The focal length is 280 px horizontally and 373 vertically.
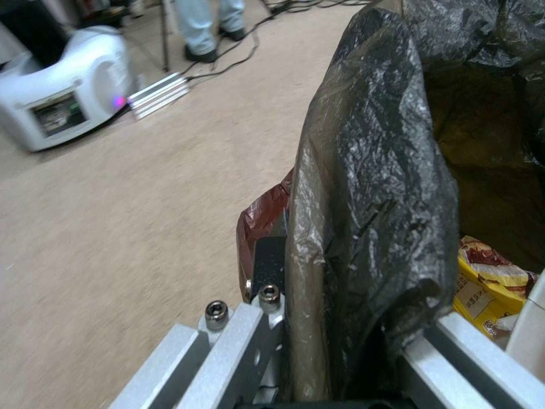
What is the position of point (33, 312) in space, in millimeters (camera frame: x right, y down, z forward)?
(-592, 196, 679)

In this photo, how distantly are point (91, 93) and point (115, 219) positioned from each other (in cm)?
50.8

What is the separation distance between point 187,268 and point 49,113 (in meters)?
0.861

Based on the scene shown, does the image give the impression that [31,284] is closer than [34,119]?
Yes

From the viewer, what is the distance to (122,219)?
2.656 ft

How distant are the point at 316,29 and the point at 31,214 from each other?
129.3cm

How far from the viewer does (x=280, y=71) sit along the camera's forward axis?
3.743ft

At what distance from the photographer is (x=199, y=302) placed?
1.941 feet

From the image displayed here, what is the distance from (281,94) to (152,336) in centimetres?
75.6

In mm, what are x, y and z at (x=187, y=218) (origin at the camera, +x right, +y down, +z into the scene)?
(-229, 24, 755)

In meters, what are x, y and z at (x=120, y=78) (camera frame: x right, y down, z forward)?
(-0.641, -0.407, 1.162)

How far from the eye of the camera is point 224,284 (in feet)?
1.981

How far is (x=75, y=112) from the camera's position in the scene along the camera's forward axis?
42.75 inches

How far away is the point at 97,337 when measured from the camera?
604 mm

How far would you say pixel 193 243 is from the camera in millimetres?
696

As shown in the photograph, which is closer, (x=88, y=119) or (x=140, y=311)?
(x=140, y=311)

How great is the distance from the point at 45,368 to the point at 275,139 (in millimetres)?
719

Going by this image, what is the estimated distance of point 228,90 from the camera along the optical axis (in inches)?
44.19

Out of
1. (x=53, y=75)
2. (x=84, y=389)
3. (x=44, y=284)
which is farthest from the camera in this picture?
(x=53, y=75)

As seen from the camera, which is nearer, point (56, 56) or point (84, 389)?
point (84, 389)

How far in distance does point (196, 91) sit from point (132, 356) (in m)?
0.864

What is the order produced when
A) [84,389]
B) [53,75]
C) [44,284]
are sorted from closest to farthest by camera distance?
1. [84,389]
2. [44,284]
3. [53,75]

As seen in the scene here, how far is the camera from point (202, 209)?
761mm
